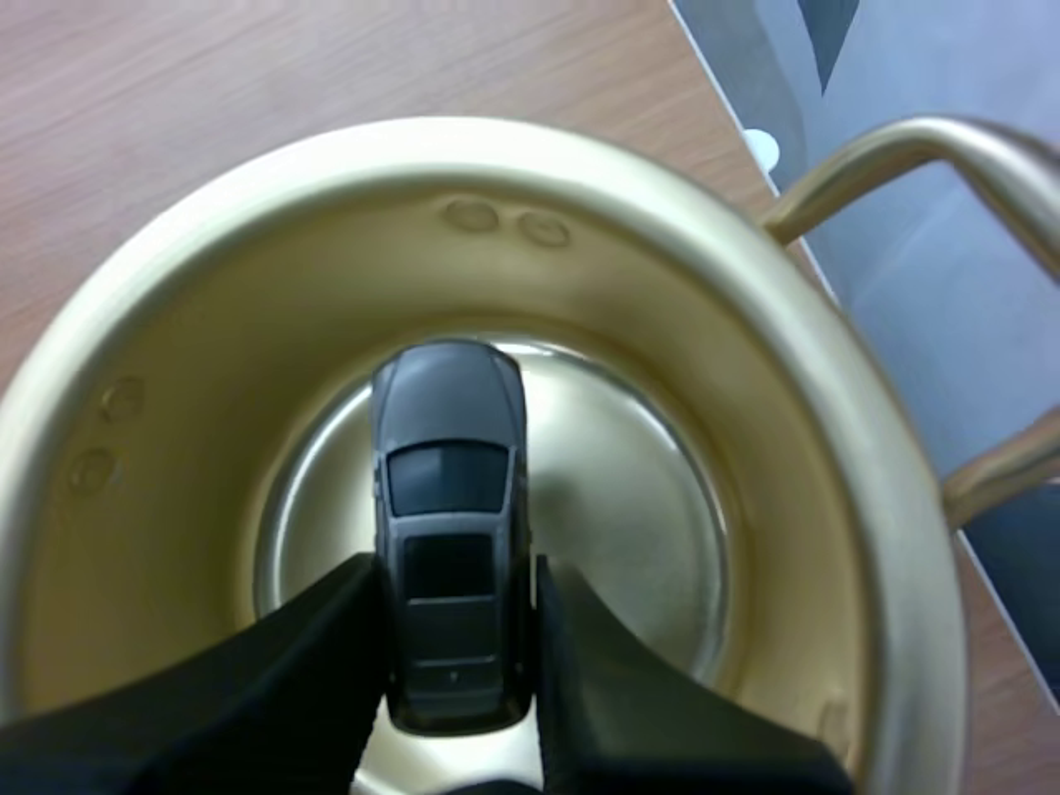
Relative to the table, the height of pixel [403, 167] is 7.2 cm.
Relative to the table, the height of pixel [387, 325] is 2.4 cm.
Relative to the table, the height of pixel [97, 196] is 0.0 cm.
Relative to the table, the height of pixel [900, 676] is 7.0 cm.
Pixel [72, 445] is 6.3 cm above the table.
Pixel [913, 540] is 7.2 cm above the table.
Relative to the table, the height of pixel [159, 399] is 5.1 cm.
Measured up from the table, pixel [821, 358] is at 7.3 cm.
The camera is 16.5 cm above the table.
